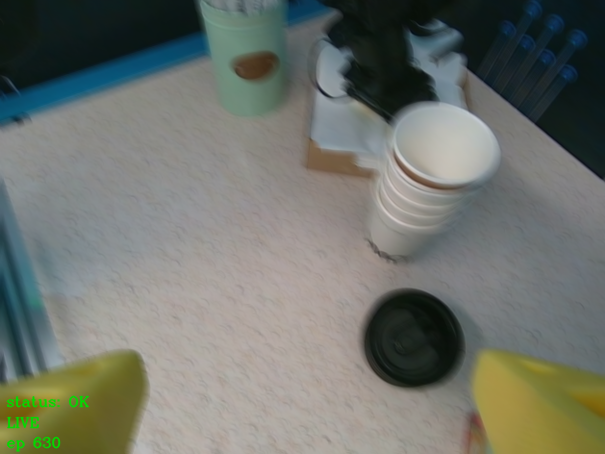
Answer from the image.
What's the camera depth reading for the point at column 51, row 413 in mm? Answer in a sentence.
Measured from the camera, the point at column 51, row 413 is 63 millimeters away.

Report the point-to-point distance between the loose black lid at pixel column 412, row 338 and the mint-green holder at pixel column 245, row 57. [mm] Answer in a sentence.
The mint-green holder at pixel column 245, row 57 lies at a distance from the loose black lid at pixel column 412, row 338 of about 379 millimeters.

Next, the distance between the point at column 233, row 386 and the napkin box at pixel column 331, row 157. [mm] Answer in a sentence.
distance from the point at column 233, row 386 to the napkin box at pixel column 331, row 157 is roughly 288 millimeters

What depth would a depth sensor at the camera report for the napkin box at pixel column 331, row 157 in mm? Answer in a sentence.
From the lens, the napkin box at pixel column 331, row 157 is about 477 millimeters away.

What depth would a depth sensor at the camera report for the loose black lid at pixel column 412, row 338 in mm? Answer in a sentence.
The loose black lid at pixel column 412, row 338 lies at roughly 366 millimeters from the camera.

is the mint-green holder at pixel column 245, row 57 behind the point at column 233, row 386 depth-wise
yes

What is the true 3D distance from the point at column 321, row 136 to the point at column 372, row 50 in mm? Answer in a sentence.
The point at column 321, row 136 and the point at column 372, row 50 sit about 124 millimeters from each other.

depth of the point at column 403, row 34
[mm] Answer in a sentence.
Looking through the camera, the point at column 403, row 34 is about 370 millimeters away.

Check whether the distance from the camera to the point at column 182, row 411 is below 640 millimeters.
yes

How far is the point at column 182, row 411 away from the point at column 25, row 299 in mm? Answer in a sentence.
The actual distance between the point at column 182, row 411 and the point at column 25, row 299 is close to 218 millimeters.

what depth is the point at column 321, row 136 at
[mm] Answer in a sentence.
Seen from the camera, the point at column 321, row 136 lies at a depth of 468 millimeters.

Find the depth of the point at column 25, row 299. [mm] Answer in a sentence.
The estimated depth of the point at column 25, row 299 from the camera is 408 millimeters.

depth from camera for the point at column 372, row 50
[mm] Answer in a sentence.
Relative to the camera, the point at column 372, row 50 sits at a depth of 370 millimeters.

